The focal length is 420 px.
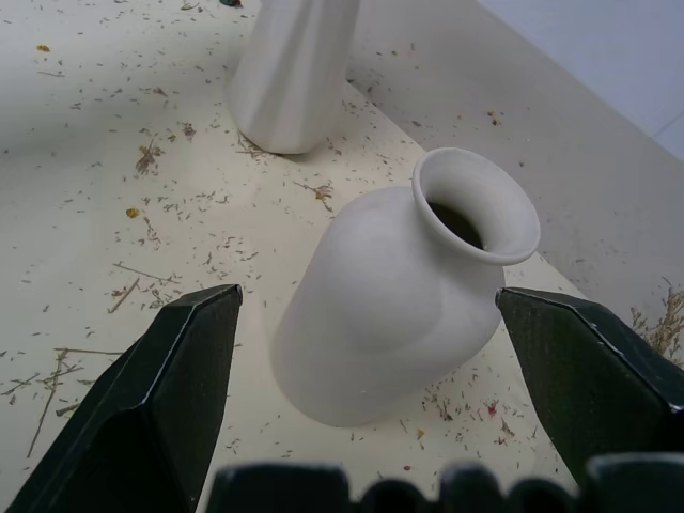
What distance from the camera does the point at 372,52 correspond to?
0.436m

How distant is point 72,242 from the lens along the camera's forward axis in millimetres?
217

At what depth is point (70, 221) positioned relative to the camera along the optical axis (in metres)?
0.223

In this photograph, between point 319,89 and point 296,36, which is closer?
point 296,36

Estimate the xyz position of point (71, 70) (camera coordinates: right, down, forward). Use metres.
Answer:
(-0.181, -0.125, 0.282)

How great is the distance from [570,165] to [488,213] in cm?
37.3

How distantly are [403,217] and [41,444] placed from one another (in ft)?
0.551

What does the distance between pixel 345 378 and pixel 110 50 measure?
0.971 feet

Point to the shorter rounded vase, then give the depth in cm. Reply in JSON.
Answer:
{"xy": [374, 309], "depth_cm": 13.7}

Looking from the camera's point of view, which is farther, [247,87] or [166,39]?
[166,39]

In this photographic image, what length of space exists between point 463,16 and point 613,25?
18.9 cm

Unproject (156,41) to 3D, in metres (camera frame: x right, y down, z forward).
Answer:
(-0.144, -0.168, 0.330)

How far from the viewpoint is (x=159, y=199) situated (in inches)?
9.85

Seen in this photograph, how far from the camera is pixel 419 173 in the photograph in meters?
0.129

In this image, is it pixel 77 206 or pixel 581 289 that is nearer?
pixel 77 206

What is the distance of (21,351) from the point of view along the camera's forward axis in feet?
0.599

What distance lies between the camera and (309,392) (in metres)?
0.190

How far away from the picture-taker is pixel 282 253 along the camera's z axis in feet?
0.850
